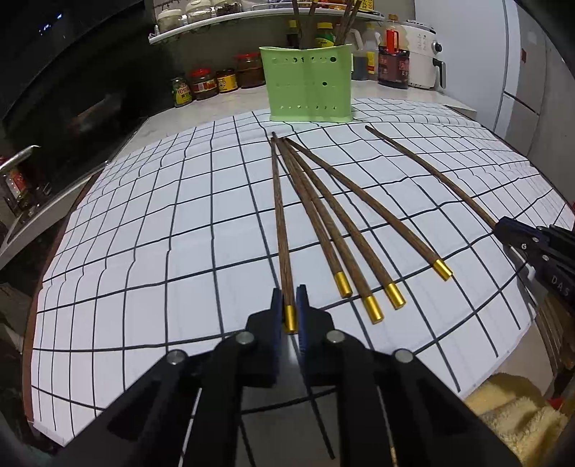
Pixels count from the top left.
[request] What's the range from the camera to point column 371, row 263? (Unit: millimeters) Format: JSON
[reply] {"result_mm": 139}
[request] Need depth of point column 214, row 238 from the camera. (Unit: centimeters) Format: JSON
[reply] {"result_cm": 16.8}
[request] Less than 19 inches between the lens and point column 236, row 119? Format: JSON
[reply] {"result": true}
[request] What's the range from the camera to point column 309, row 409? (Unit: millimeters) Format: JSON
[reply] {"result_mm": 88}
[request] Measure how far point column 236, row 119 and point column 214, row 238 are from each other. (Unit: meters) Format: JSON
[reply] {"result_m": 0.311}
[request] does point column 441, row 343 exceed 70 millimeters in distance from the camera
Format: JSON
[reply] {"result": true}
